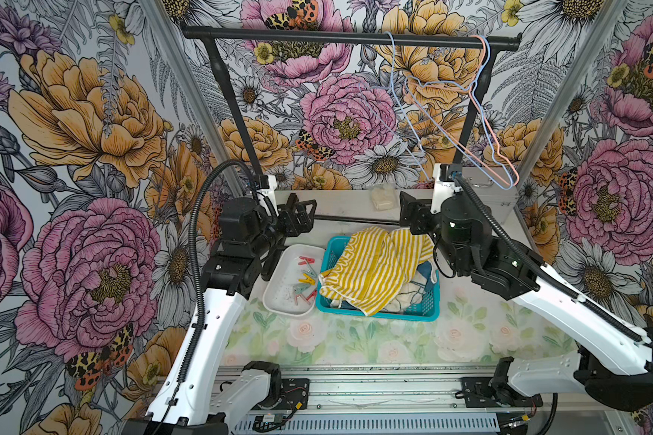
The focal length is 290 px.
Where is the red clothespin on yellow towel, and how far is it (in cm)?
(311, 297), 91.9 cm
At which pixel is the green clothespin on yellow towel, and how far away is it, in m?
(297, 289), 0.927 m
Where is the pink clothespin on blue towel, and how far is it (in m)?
(300, 295), 0.921 m
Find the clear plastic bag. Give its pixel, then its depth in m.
(383, 195), 1.230 m
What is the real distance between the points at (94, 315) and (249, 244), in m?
0.40
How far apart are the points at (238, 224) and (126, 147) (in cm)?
44.0
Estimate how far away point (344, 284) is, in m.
0.82
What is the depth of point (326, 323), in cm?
87.3
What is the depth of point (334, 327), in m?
0.88
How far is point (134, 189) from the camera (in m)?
0.70
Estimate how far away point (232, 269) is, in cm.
47.9
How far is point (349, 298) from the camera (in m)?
0.78
